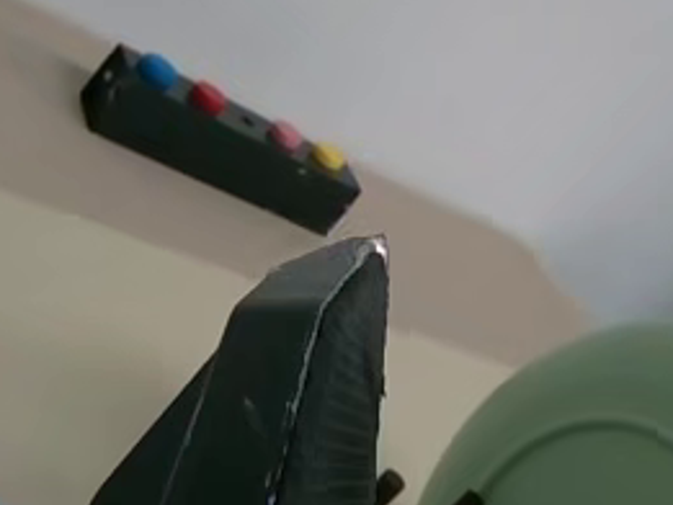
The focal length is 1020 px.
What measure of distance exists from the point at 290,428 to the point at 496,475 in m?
0.21

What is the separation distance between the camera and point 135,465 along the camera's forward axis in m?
0.07

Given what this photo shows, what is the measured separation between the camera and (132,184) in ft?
1.79

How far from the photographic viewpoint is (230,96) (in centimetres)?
74.6

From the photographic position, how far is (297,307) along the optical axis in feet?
0.26

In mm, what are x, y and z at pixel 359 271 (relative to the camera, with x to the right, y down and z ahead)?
(2, 2, 90)

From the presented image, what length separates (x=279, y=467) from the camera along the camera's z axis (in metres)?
0.07

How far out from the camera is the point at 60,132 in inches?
21.31

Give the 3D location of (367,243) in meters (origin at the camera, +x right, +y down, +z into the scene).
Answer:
(0.003, -0.001, 0.100)

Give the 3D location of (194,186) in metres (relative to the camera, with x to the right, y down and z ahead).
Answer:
(-0.078, -0.038, 0.592)

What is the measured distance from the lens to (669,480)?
231mm

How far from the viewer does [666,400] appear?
23.8 cm

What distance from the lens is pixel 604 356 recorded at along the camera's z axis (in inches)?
10.15
